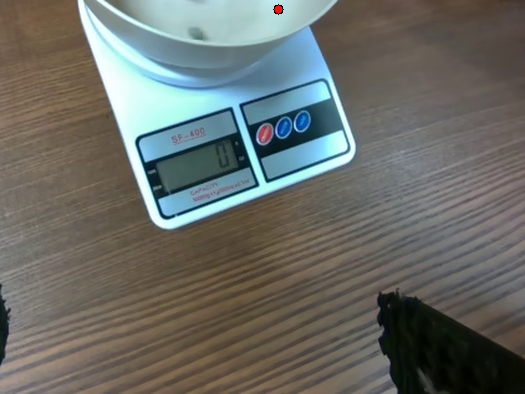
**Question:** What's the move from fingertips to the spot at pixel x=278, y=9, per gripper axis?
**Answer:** right by 1.9 inches / up by 2.0 inches / forward by 8.4 inches

